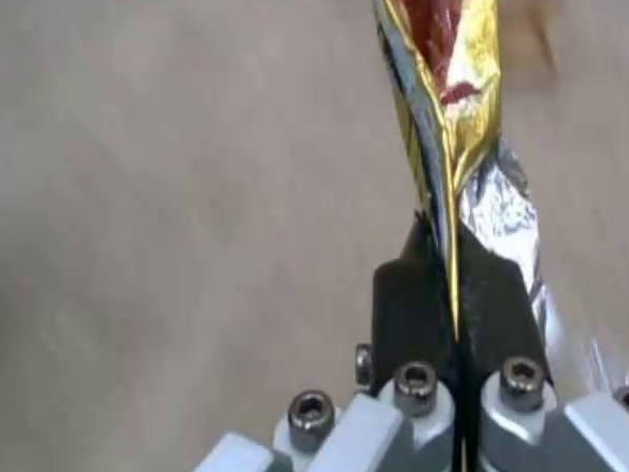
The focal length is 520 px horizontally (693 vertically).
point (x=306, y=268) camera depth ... 16.5 in.
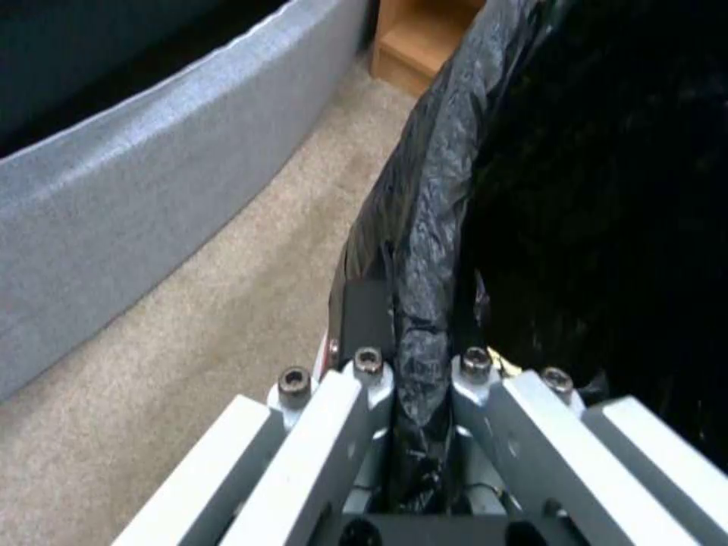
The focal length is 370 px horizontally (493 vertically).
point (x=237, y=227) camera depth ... 22.5 in.
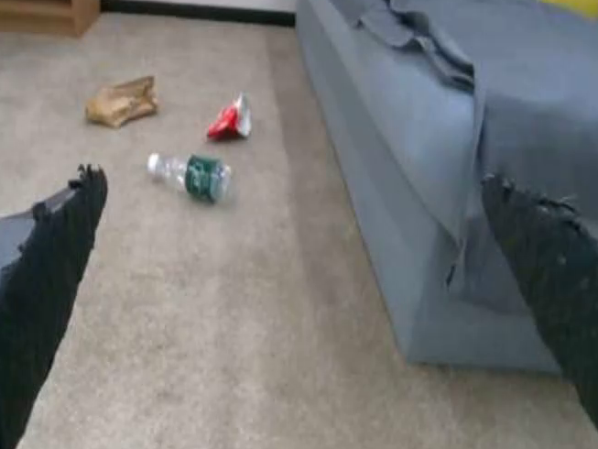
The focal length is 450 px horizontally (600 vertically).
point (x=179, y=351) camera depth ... 23.9 in.
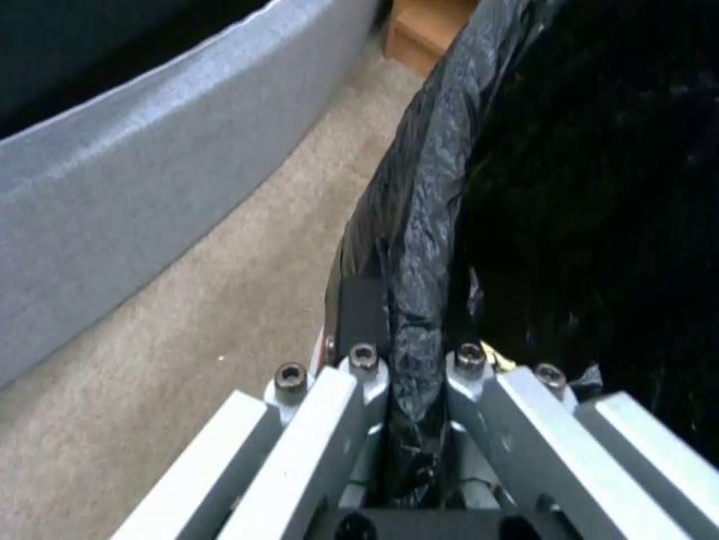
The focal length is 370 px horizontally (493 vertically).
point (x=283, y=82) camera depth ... 19.9 in.
